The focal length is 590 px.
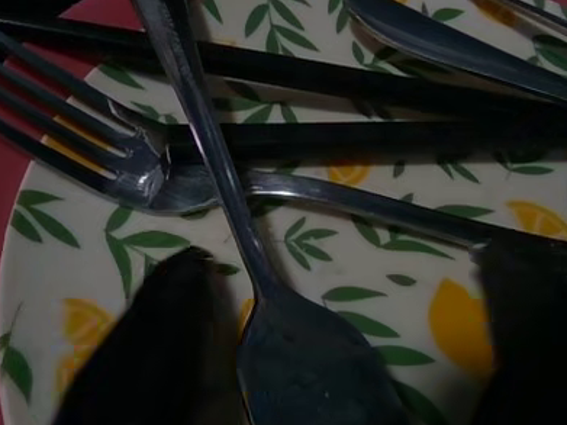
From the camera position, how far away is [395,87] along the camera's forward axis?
146mm

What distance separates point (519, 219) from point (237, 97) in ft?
0.24

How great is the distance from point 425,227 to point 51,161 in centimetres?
8.0

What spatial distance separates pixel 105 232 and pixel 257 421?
5.0cm

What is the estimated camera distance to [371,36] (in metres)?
0.16

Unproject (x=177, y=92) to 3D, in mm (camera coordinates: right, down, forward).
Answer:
(-23, -26, 128)

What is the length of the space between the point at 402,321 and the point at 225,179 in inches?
1.82

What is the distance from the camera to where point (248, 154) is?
0.432ft

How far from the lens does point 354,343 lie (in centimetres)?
10.2

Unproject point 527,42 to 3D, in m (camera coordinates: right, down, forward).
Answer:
(0.071, -0.050, 0.169)

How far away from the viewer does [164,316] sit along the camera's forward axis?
9.2 cm

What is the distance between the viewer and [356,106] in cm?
15.1

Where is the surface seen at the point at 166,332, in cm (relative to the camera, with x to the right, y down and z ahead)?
(-1.7, 1.8, 8.9)

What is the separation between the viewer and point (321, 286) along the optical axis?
123 millimetres

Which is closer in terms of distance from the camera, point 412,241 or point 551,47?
point 412,241

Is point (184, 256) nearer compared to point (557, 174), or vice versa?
point (184, 256)

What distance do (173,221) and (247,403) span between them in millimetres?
44

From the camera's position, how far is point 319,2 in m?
0.17

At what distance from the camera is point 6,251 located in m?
0.11

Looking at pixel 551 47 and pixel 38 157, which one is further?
pixel 551 47

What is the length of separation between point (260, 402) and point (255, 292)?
0.064 feet
